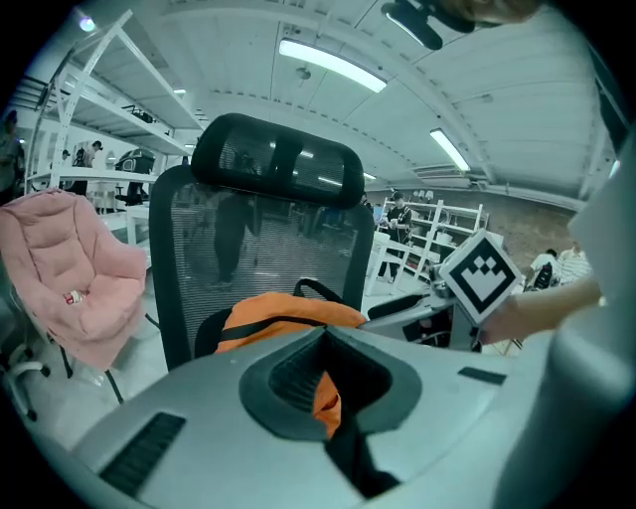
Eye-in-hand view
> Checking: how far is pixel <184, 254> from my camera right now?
The camera is 23.2 cm from pixel <184, 254>.
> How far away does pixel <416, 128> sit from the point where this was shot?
It's 199.1 cm away.
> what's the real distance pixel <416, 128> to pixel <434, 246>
Estimated: 265.1 cm.
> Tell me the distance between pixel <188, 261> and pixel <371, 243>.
Close to 44.1 cm.
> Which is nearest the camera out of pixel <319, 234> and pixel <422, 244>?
Pixel <319, 234>, by the look of it.
